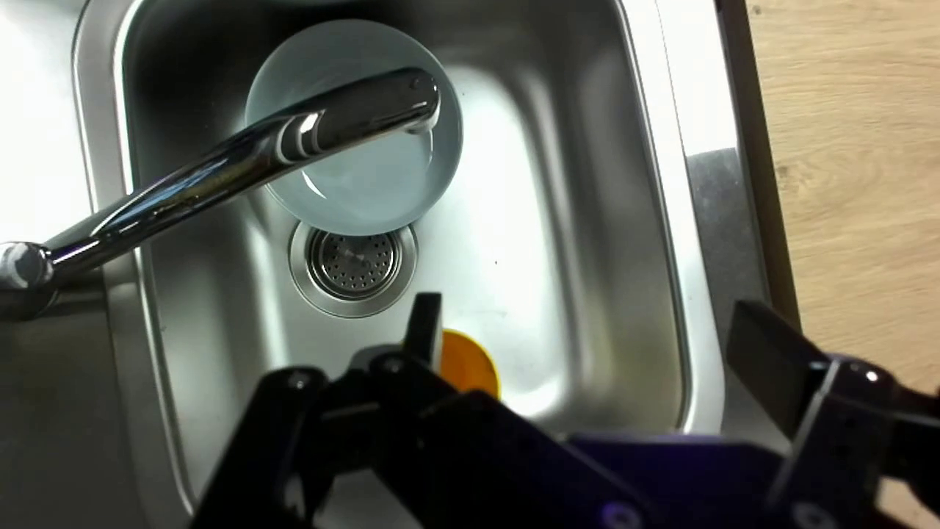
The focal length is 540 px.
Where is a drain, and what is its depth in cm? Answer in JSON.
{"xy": [350, 270], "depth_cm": 51.1}
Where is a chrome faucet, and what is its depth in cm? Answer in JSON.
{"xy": [125, 221], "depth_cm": 30.8}
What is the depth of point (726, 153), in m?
0.40
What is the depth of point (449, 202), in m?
0.53
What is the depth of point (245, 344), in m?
0.49
